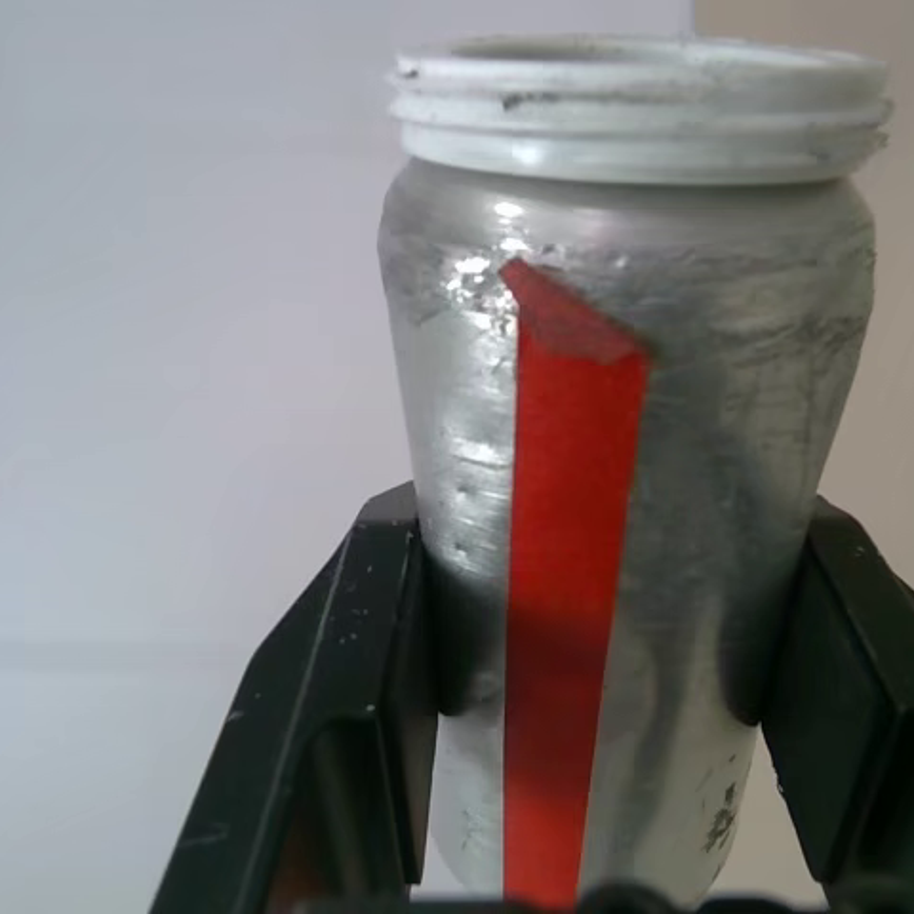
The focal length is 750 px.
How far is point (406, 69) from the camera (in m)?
0.06
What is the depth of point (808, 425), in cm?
6.3
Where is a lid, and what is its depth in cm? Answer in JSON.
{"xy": [553, 105], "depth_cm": 5.3}
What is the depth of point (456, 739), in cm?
8.5
